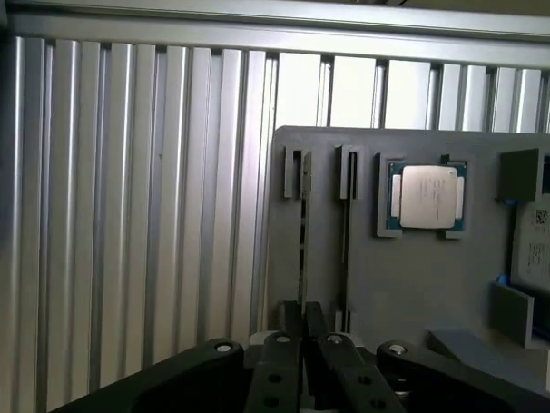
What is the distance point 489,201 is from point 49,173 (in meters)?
0.319

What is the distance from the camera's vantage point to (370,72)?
0.257 meters

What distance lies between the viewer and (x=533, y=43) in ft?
0.851

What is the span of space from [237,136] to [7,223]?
0.182 meters

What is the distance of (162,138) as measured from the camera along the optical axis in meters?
0.259

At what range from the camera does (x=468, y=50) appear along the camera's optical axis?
0.845ft

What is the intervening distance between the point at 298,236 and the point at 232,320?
0.261 feet

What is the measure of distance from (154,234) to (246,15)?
17.0 cm

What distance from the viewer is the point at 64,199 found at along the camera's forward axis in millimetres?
259

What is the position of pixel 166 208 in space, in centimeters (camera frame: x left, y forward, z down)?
(7.9, 26.0, 0.1)

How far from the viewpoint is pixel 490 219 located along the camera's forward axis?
0.254 metres

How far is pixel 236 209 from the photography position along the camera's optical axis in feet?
0.855

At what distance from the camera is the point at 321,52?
0.840ft

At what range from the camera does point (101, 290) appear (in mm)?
263

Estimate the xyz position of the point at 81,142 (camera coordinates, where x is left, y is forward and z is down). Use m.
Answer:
(0.141, 0.257, -0.047)

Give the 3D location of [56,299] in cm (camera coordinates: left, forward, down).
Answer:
(16.3, 26.1, 6.9)

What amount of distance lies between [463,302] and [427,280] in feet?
0.104

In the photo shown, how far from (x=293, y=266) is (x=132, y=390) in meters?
0.183
